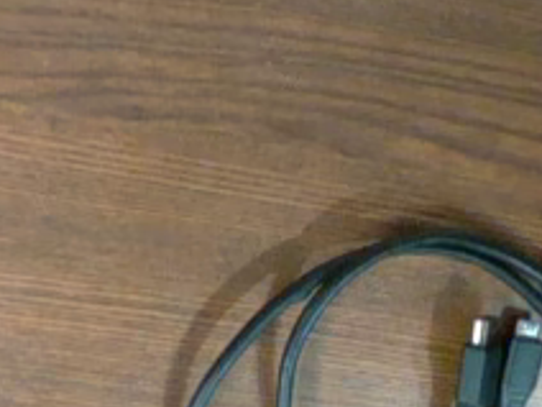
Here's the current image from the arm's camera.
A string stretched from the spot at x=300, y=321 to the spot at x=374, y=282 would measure 3cm.
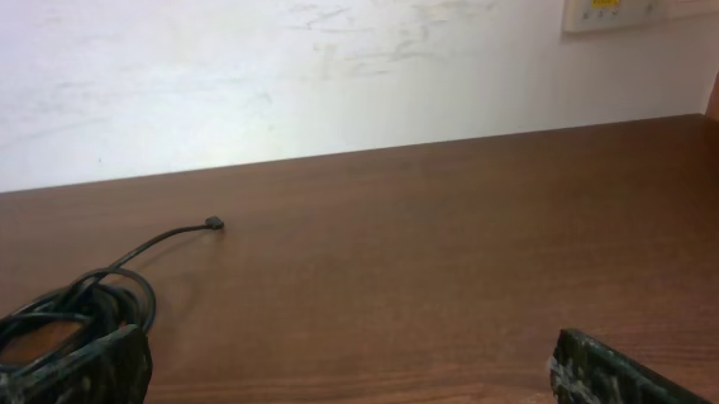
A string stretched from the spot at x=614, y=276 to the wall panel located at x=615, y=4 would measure 40cm.
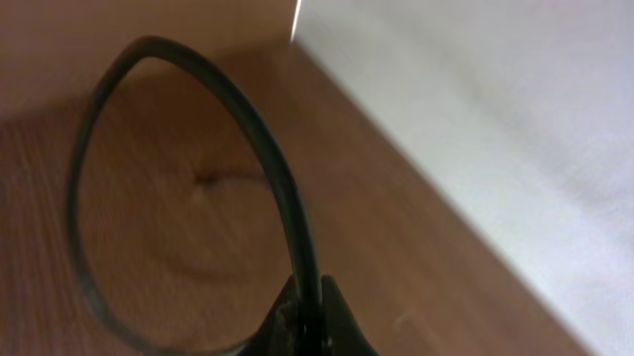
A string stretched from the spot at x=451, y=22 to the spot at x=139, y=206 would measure 35cm.
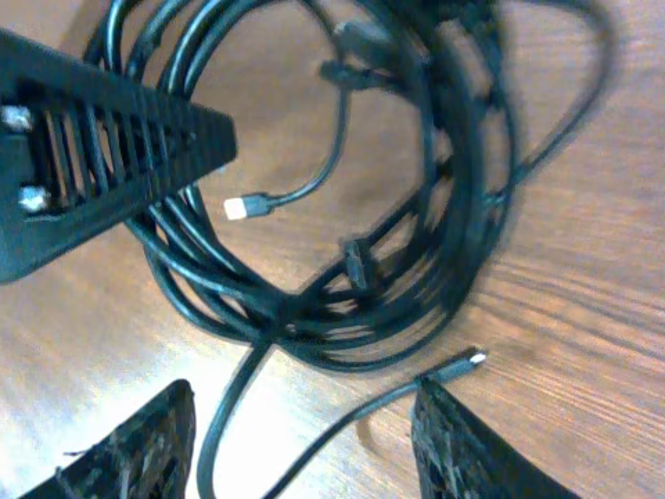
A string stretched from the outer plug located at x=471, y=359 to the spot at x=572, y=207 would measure 10cm.
